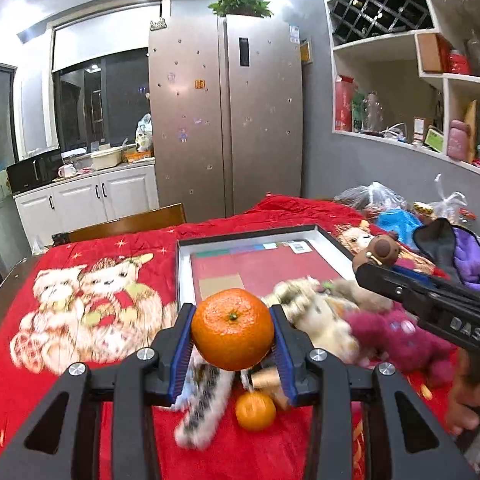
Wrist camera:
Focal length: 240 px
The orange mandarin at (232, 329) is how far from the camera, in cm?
8.8 cm
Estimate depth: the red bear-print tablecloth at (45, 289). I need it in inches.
14.3 in
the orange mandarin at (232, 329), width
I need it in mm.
35 mm
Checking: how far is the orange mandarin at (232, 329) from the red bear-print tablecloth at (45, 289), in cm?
47.3 cm
